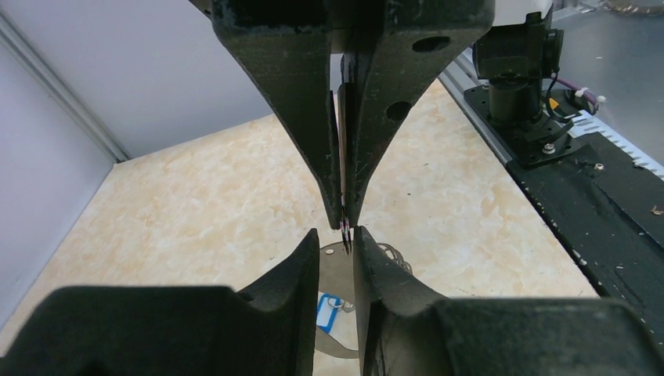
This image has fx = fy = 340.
Q: my fingertips and the blue tag near (x=329, y=309): how far apart? Roughly is fine.
A: approx. 22 cm
